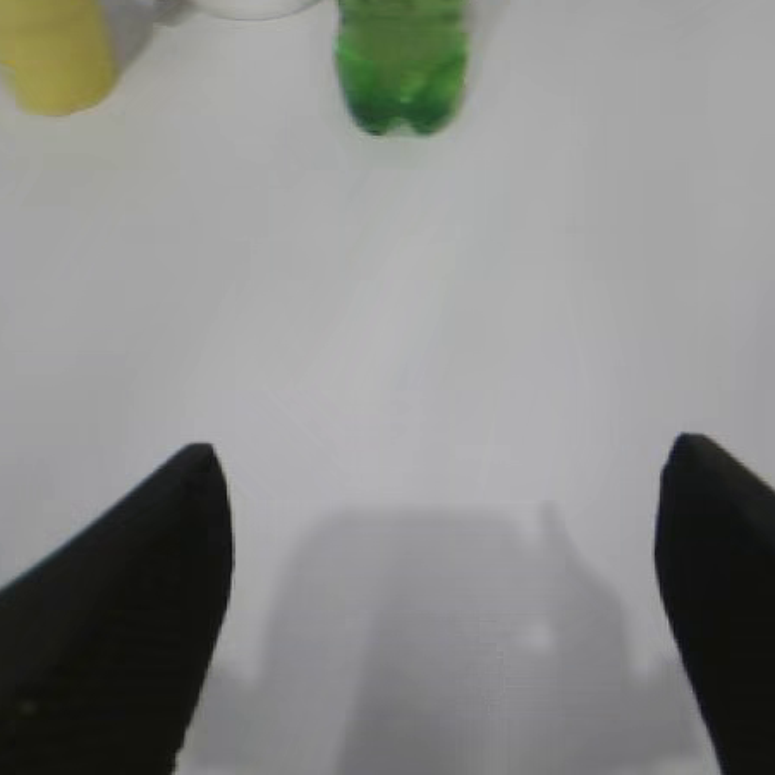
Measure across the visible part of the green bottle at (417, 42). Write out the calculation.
Actual size: about 4.7 cm
Edge pixels: (337, 42), (466, 42)
Size in pixels = 466 - 337 = 129 px
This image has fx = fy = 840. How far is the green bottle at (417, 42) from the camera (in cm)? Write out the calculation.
Distance = focal length * actual size / size in pixels = 840 * 4.7 / 129 = 30.6 cm
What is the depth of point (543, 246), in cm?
30.4
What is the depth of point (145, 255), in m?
0.30
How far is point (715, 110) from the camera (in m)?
0.34
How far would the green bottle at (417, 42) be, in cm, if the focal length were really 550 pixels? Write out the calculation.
Distance = focal length * actual size / size in pixels = 550 * 4.7 / 129 = 20.0 cm
